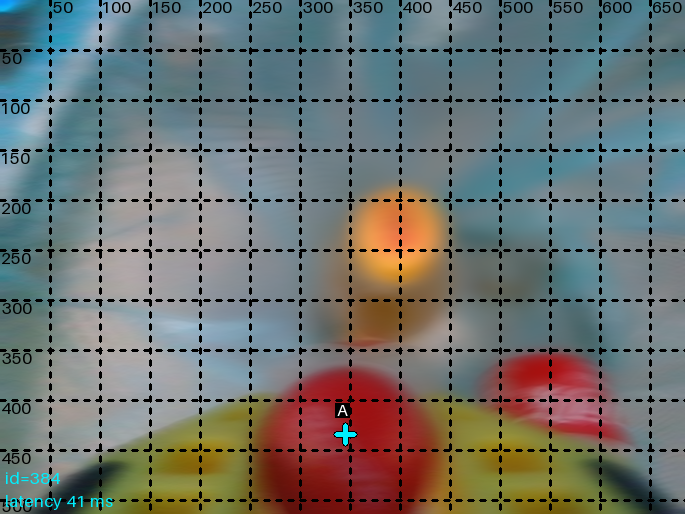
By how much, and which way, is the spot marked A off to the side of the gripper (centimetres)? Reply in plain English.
0.1 centimeters left, approximately.

